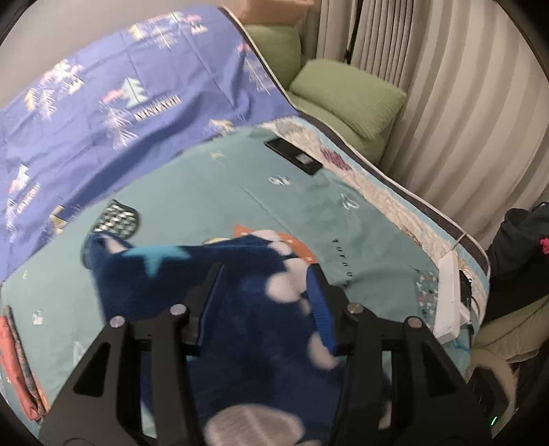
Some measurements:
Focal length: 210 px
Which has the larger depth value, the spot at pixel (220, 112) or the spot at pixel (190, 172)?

the spot at pixel (220, 112)

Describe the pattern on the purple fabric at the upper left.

It has a scattered floral-like print in white and other light tones.

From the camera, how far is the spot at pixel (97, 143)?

47.7 cm

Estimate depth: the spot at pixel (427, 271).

33.0 cm

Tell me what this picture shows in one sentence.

A bed with a teal-green cover holds a dark navy cloth item with pale blotches, a purple printed fabric and a few small items, with a green cushion and a grey curtain beyond.

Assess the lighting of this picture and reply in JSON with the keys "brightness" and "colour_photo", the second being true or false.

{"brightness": "moderate", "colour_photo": true}

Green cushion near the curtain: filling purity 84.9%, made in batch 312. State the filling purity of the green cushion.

84.9%

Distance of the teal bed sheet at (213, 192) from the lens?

38.0 cm

